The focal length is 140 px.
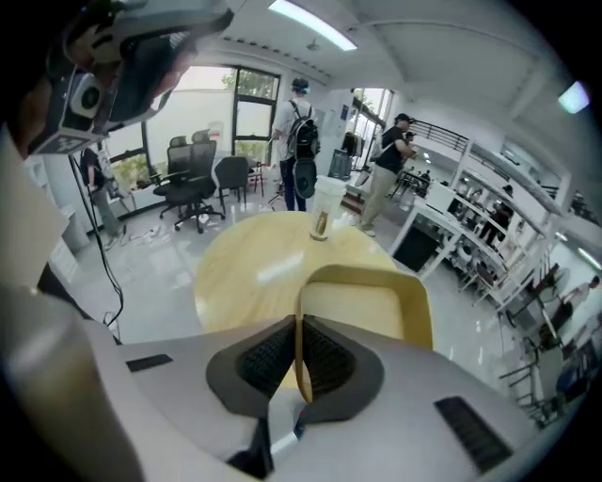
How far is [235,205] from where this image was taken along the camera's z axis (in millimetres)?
2193

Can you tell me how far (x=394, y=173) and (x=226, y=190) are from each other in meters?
2.786

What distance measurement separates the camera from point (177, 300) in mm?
940

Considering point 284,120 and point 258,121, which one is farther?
point 258,121

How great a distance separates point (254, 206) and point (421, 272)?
2622mm

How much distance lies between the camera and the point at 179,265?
1.184 meters

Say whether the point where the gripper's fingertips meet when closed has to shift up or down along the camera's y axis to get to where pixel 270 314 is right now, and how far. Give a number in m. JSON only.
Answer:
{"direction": "down", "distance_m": 0.089}

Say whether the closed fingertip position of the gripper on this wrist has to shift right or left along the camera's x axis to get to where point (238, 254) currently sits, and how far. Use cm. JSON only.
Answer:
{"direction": "left", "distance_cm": 16.8}

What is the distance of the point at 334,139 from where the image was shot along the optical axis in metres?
3.395

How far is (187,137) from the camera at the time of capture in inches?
71.49

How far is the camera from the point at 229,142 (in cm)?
237.1

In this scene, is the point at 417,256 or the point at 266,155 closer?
the point at 417,256

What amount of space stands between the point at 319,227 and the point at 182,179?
2.355 meters

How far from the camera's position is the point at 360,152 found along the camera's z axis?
4333mm

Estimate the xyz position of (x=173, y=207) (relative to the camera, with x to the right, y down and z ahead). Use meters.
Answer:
(-2.064, -0.615, 1.819)

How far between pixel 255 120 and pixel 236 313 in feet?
11.945

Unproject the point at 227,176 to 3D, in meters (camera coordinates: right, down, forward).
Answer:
(-0.912, -0.858, 1.555)

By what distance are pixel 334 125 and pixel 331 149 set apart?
26.12 inches

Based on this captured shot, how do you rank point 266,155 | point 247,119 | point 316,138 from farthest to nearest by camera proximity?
point 266,155, point 247,119, point 316,138

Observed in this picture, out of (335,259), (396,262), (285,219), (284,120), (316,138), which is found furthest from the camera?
(396,262)

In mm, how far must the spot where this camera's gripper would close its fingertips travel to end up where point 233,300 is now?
231

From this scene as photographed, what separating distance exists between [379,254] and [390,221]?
2641 mm

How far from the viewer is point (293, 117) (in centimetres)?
116.0

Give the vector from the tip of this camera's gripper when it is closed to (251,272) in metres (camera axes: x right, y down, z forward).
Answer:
(-0.116, 0.016, 0.237)

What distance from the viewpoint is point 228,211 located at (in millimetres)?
2032

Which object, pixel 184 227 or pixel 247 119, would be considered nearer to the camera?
pixel 184 227

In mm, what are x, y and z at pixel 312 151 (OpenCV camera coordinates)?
(136, -1038, 1394)
